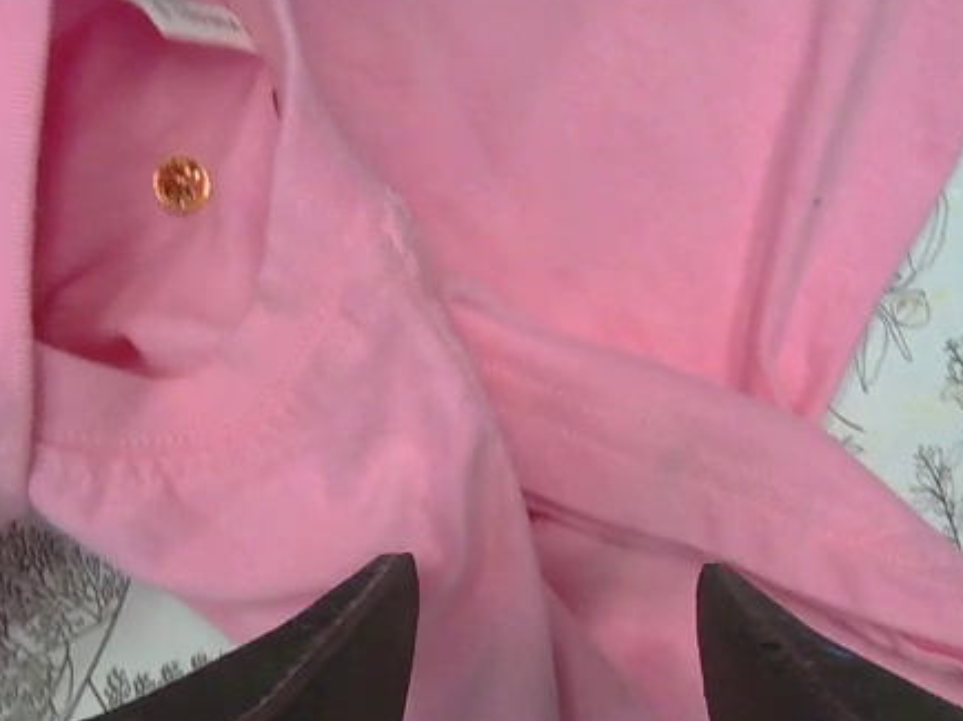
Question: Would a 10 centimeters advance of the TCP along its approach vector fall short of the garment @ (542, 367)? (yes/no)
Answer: No

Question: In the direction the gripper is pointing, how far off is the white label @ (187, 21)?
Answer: 8.5 centimeters

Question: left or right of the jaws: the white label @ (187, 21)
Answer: Left

